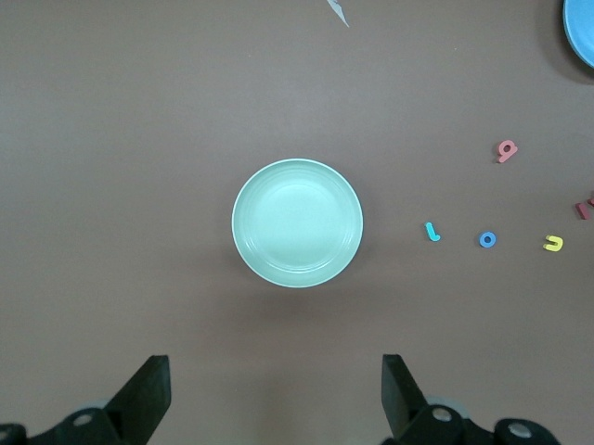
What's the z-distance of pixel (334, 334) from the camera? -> 59.8 cm
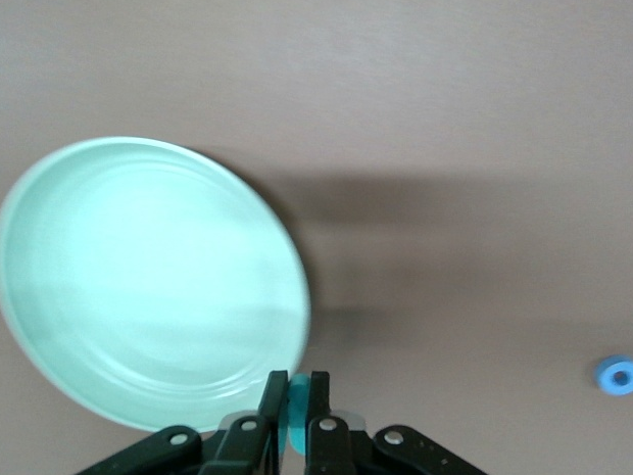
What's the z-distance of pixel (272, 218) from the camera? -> 21.7 cm
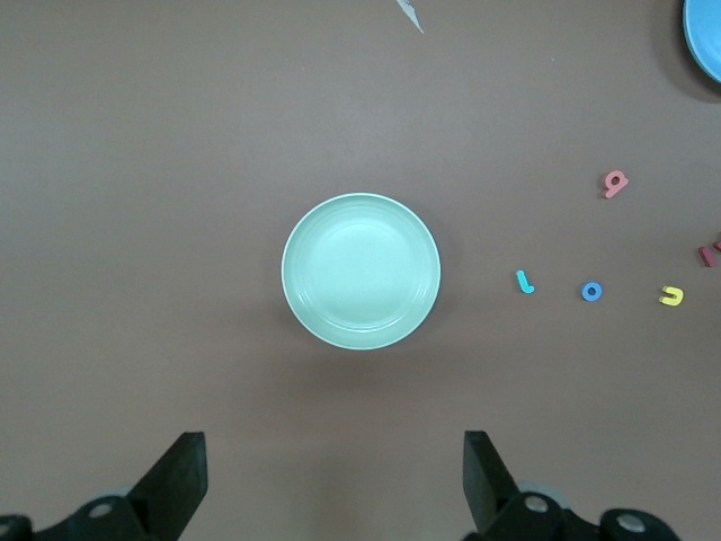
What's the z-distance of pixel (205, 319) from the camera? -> 58.2 cm
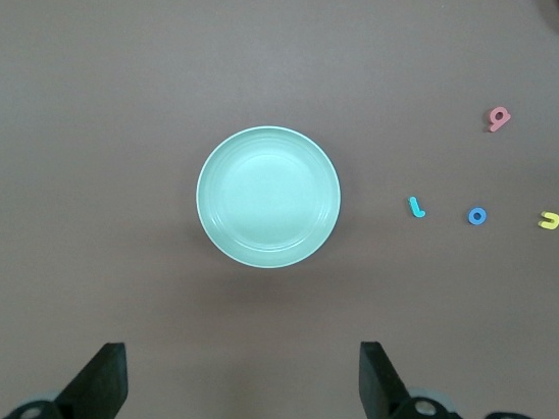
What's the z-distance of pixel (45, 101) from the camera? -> 53.9 cm
